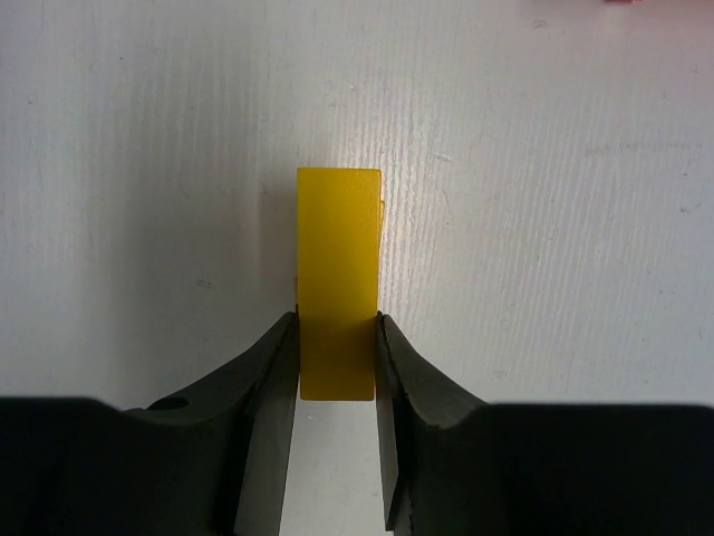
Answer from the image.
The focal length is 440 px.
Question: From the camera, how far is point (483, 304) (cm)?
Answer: 22 cm

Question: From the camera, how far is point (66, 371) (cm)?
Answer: 19 cm

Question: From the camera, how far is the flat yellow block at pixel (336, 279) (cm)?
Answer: 13 cm

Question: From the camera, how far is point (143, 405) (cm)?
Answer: 20 cm

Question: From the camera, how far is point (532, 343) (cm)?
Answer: 22 cm

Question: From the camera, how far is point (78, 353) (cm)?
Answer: 19 cm

